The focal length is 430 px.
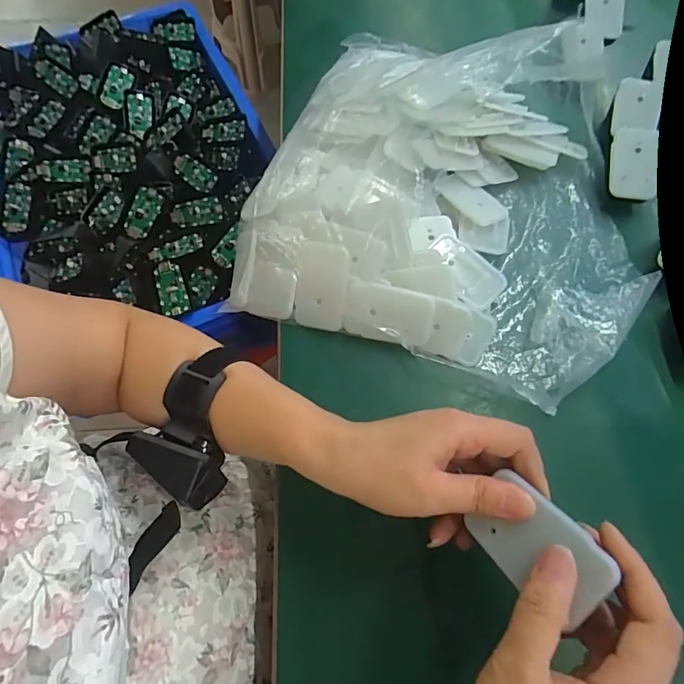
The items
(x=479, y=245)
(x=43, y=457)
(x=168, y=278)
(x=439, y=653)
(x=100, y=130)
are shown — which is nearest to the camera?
(x=43, y=457)

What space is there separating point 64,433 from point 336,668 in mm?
212

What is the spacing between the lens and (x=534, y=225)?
1.288ft

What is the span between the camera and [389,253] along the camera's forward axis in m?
0.344

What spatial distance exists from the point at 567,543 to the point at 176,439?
0.749 feet

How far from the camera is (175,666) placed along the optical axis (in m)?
0.263

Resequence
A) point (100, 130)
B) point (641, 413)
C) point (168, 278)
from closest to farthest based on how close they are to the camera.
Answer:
point (641, 413), point (168, 278), point (100, 130)

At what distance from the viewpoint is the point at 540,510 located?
21.6cm

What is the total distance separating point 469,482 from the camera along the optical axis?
22.9 centimetres

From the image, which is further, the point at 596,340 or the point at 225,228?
the point at 225,228

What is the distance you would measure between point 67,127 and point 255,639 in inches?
27.03

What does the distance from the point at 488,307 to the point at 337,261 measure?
12.5 cm

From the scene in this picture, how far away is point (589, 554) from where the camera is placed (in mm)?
198

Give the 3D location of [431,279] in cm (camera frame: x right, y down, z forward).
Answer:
(7.0, -4.9, 34.0)

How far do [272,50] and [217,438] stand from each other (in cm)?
143.8

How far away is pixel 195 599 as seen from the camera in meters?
0.289

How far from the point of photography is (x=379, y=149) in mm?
395

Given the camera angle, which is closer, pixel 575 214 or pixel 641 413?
pixel 641 413

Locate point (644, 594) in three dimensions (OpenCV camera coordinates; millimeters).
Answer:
(131, 109, 188)

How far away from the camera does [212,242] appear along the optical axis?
0.532 meters

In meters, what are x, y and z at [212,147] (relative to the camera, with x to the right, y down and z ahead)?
(-0.182, -0.274, 0.610)

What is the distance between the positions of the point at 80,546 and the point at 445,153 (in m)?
0.399
